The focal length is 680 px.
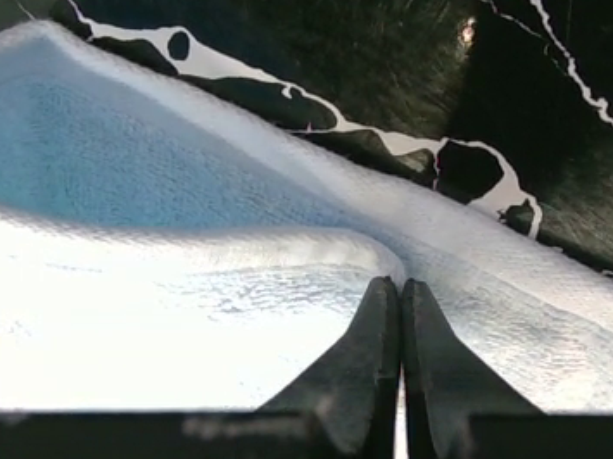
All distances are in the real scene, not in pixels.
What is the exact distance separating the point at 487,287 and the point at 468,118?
4.1 cm

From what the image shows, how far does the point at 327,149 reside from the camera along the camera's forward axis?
0.458 ft

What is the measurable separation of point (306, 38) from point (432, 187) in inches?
1.50

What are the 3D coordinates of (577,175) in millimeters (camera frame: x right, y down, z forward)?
(50, -10, 118)

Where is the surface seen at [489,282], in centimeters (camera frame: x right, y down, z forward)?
(3.9, 1.1, 14.1)

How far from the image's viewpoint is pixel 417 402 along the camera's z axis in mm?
83

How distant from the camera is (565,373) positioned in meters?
0.148

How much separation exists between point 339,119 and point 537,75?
4.1 centimetres

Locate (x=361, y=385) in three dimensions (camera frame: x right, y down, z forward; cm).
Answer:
(0.7, 2.0, 8.7)

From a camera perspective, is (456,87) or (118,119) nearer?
(456,87)

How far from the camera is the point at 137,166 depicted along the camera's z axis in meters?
0.154

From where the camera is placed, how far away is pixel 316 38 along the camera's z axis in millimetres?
123

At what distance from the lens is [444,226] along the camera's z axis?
13.7 centimetres

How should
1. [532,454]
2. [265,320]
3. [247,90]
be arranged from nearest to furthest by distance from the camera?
[532,454] → [247,90] → [265,320]

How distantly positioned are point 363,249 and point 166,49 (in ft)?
0.185

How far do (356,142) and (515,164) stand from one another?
3.2cm

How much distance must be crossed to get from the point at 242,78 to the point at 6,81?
0.164ft

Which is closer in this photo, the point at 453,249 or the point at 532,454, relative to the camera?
the point at 532,454

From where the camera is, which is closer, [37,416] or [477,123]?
[37,416]

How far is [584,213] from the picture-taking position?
4.86 inches

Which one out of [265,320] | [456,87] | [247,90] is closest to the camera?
[456,87]

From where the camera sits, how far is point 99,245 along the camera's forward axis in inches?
5.94

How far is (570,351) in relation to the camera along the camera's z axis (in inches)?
5.67
